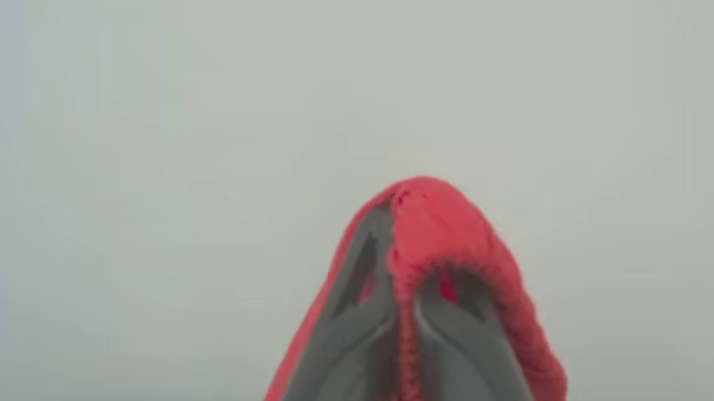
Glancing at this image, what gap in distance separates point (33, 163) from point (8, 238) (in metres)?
0.104

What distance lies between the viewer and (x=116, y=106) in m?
0.642

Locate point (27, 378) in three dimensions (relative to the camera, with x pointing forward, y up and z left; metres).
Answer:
(0.783, -0.214, 0.392)

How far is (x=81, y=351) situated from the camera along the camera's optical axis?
29.09 inches

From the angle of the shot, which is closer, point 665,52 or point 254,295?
point 665,52

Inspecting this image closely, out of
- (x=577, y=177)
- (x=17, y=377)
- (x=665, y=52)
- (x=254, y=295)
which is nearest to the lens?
(x=665, y=52)

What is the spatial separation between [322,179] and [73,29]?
0.936 feet

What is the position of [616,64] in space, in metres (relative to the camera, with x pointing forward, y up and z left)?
(0.464, 0.106, -0.202)

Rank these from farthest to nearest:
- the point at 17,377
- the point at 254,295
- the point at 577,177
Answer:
the point at 17,377 → the point at 254,295 → the point at 577,177

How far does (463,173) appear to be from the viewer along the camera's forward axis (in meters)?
0.526

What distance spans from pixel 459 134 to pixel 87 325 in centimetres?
47.9

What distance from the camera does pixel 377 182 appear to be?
55.8cm

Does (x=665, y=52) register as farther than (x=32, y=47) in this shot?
No

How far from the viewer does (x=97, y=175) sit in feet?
2.207

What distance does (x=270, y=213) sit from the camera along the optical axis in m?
0.608

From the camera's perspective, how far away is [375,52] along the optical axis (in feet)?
1.745

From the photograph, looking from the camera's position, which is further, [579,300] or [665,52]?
[579,300]

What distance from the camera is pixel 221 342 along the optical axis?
26.19 inches

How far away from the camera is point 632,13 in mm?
450

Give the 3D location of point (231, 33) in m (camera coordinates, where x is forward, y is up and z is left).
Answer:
(0.575, 0.150, 0.110)

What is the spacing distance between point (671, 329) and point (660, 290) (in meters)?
0.036

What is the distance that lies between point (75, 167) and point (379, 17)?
1.201 ft

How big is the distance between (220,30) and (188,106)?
8.1 centimetres
